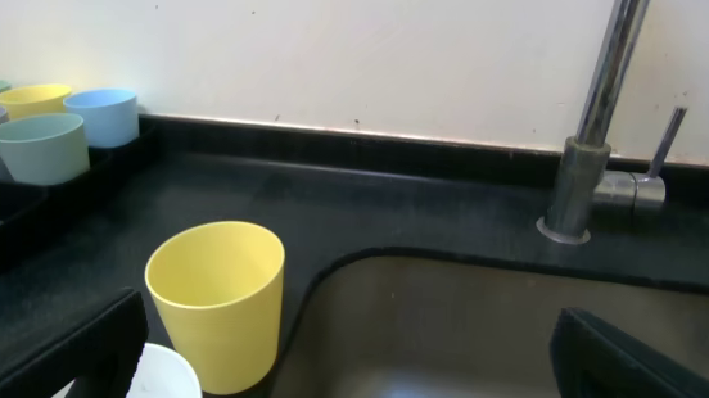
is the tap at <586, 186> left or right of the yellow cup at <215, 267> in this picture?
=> Right
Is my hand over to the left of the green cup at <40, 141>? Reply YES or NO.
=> NO
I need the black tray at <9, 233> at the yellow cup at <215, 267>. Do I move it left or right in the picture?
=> Right
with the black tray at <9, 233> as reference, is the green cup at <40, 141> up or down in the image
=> Up
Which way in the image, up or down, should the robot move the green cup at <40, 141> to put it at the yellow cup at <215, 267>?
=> Down
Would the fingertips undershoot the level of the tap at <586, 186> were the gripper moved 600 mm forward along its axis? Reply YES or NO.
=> NO
